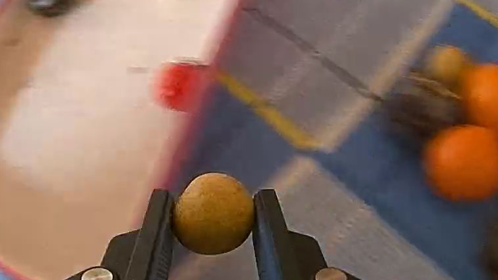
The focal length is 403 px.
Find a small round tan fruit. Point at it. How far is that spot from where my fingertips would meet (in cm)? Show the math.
Where the fingertips would meet: pixel (216, 204), depth ≈ 12.9 cm
Small round tan fruit: pixel (213, 212), depth ≈ 10.8 cm
Forward = object depth − fingertip depth = 10.8 − 12.9 = -2.1 cm
Right of the fingertips ≈ -0.1 cm
Down from the fingertips ≈ -0.4 cm
Distance = √(forward² + right² + down²) = √((-2.1)² + (-0.1)² + (-0.4)²) = 2.1 cm
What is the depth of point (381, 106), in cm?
20.7
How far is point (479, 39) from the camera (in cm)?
21.6
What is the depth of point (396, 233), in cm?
17.0
